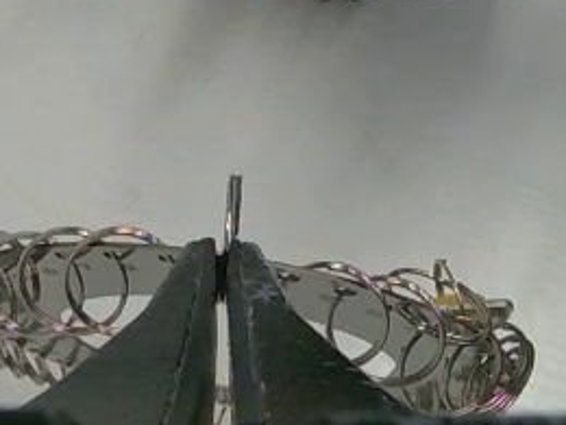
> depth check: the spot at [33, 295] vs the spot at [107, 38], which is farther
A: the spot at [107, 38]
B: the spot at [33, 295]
A
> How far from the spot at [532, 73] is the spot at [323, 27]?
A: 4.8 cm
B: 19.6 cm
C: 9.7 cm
C
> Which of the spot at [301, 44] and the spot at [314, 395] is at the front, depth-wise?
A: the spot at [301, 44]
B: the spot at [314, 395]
B
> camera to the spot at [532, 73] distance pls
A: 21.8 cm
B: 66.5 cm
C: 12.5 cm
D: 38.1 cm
D
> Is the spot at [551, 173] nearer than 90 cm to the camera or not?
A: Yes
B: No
A
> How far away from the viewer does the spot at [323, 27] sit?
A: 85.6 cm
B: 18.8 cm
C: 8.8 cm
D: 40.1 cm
D
